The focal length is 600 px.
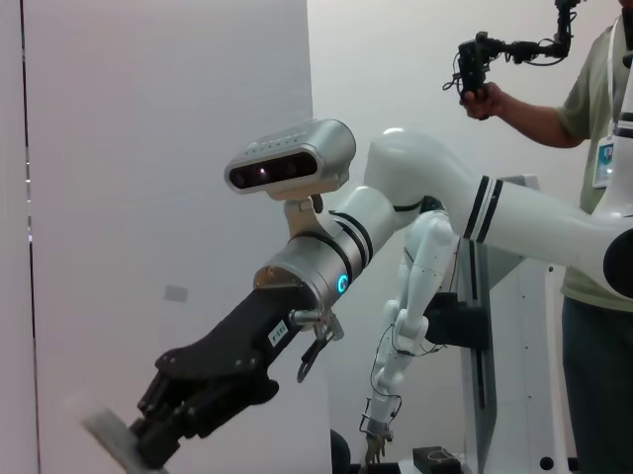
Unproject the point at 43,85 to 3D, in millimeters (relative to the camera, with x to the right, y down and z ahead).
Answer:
(-372, -216, 849)

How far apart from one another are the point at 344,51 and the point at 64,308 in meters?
2.097

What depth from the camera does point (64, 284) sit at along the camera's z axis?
83.8 cm

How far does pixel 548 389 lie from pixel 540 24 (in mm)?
1561

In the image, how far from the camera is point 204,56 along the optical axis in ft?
2.777

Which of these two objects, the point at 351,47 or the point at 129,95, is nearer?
the point at 129,95

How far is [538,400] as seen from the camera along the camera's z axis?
197.2 cm

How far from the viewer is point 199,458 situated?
0.821 metres

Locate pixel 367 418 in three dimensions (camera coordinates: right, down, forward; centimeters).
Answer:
(19.3, 60.0, 202.8)

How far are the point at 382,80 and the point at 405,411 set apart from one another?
57.46 inches

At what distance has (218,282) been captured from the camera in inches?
32.74

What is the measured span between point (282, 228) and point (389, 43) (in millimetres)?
2031

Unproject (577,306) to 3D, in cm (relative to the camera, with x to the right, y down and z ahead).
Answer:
(56.0, 14.1, 127.4)

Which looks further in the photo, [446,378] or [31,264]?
[446,378]

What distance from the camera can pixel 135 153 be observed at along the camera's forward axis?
0.843 metres

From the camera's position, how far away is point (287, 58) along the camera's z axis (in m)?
0.845

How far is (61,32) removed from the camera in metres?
0.852

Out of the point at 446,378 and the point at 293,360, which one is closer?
the point at 293,360

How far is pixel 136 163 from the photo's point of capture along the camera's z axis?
84.2cm

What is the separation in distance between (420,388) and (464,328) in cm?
75.6

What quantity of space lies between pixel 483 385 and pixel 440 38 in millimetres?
1500
